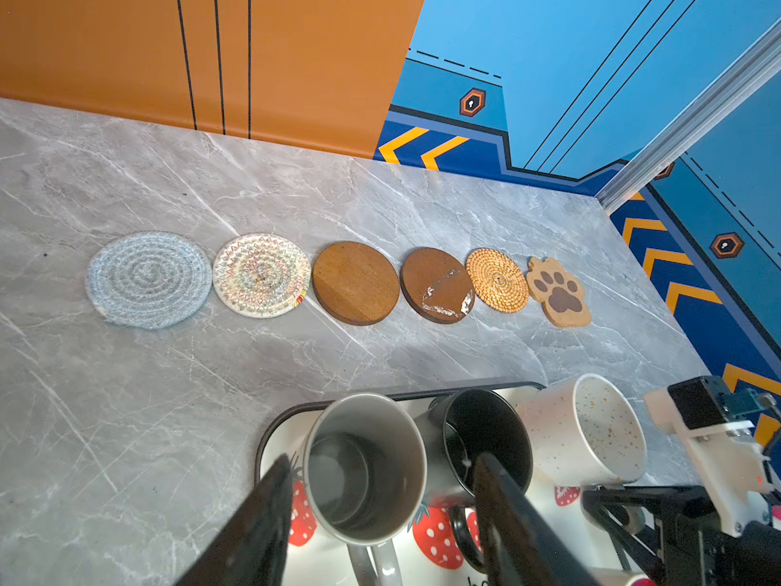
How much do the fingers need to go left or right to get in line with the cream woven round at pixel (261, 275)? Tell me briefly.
Looks like 13.5 cm to the left.

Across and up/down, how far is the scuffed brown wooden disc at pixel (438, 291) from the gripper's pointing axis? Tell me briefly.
You'd move 7.4 cm to the right and 11.3 cm down.

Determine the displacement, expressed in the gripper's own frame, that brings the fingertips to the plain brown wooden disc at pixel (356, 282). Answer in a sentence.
Move 3.1 cm to the left, 8.7 cm down and 30.1 cm forward.

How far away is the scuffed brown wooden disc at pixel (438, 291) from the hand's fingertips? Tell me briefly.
My estimate: 35.4 cm.

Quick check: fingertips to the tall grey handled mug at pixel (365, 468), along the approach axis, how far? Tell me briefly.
13.9 cm.

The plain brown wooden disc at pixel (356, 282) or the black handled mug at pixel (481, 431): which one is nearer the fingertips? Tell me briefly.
closer: the black handled mug

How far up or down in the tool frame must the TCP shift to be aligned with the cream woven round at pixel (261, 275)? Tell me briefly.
Move 6.6 cm down.

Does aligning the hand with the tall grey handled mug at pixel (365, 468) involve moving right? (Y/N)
N

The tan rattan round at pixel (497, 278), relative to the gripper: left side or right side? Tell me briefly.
Going by the photo, right.

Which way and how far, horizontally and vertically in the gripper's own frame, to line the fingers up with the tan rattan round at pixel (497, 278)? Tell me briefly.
Move 17.4 cm to the right and 12.4 cm down.

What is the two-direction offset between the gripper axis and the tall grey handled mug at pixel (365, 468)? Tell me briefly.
You'd move 1.6 cm to the left and 18.6 cm down.

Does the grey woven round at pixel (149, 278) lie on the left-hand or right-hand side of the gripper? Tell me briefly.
Looks like left.

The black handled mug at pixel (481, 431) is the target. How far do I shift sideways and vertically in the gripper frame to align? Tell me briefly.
Move 9.4 cm to the right and 16.8 cm down.

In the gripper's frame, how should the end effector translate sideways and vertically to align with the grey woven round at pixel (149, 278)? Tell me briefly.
Shift 23.1 cm to the left and 5.2 cm down.

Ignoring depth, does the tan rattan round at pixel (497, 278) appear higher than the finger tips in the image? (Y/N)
Y.

